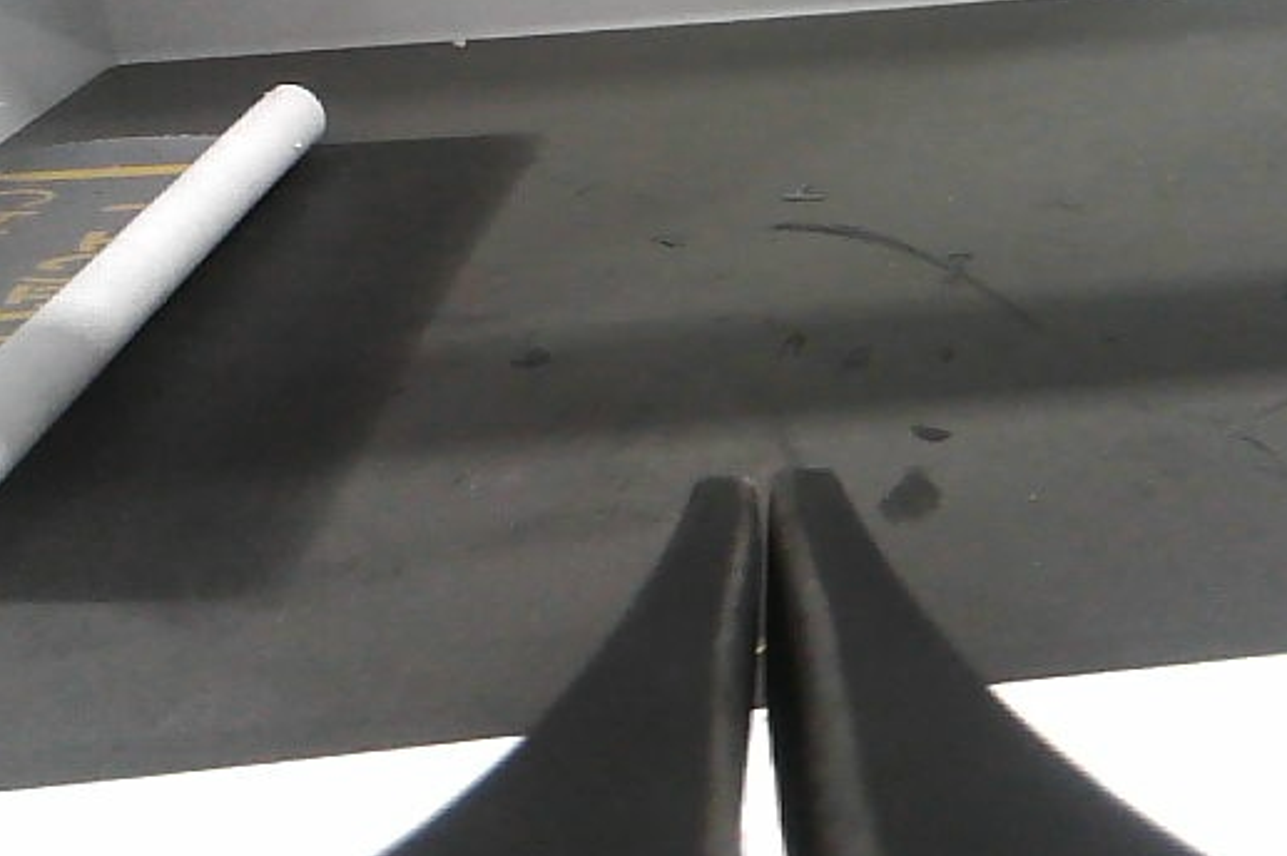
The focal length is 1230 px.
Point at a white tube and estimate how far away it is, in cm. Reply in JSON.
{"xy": [78, 329], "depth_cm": 47.4}
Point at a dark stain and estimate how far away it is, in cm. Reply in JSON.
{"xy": [914, 501], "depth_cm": 39.3}
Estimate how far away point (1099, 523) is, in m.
0.38
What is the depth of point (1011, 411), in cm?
43.7
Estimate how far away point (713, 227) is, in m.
0.60
